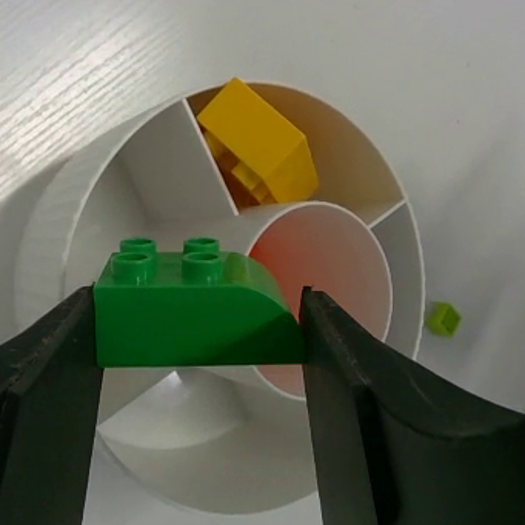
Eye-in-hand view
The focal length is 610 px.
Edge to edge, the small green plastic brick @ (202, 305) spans 41 millimeters.
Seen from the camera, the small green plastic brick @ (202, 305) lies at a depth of 132 millimeters.
